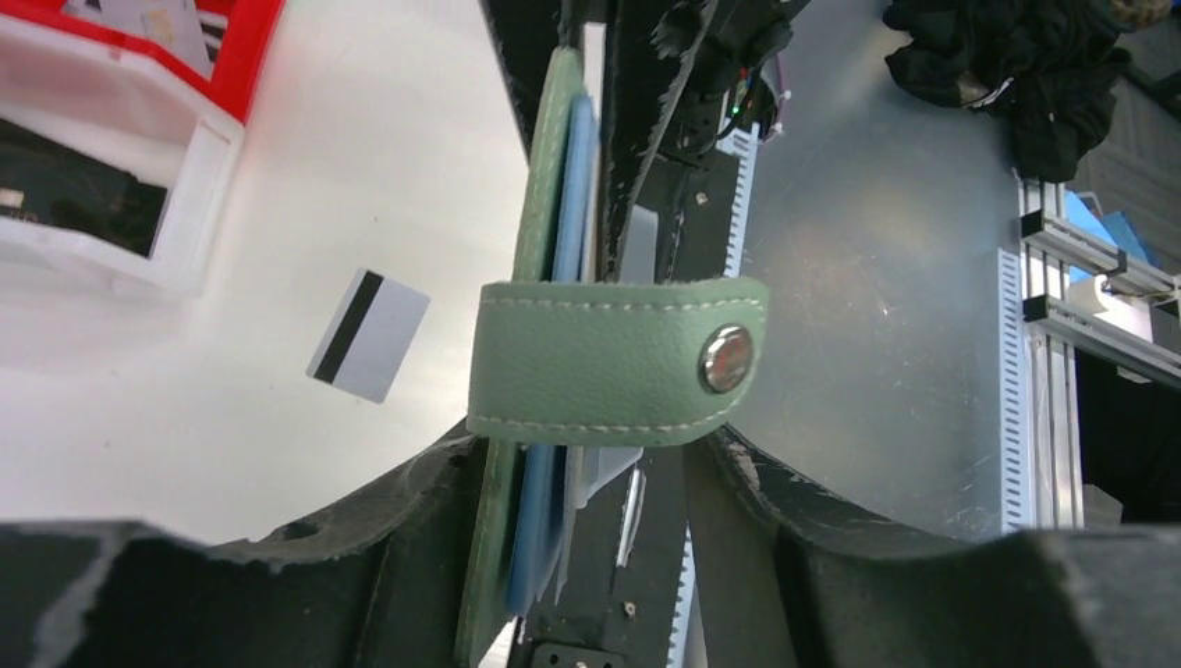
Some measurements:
The width of the pale grey-white card at (368, 334) is 5.4 centimeters.
The true length of the pale grey-white card at (368, 334), not its pixel size, is 8.5 centimeters.
The depth of the white bin at (98, 181) is 37.5 centimeters.
The distance from the camera to the pale grey-white card at (368, 334) is 41.9 centimeters.
